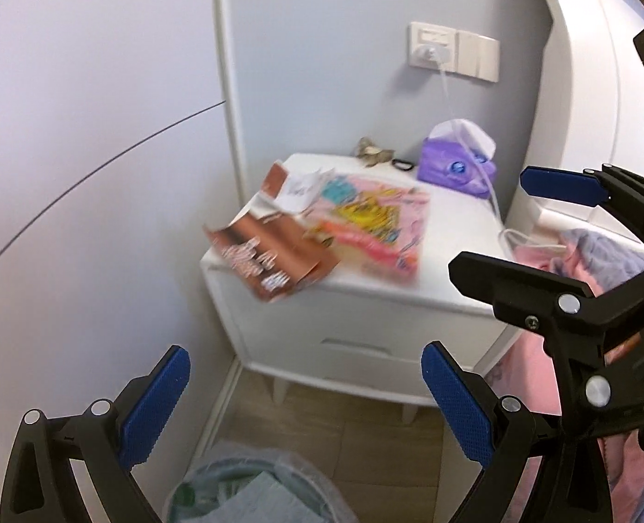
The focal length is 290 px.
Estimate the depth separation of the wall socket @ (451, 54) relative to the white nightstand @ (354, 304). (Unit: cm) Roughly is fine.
6
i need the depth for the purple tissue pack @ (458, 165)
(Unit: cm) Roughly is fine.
39
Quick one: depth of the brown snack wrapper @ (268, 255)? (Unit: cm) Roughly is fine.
29
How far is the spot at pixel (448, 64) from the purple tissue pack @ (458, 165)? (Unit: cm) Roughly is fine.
19
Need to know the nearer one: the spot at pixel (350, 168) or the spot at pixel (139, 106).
spot at pixel (139, 106)
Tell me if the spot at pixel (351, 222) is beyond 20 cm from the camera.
yes
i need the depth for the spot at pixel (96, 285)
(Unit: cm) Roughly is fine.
25
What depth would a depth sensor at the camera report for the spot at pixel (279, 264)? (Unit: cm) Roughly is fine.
28
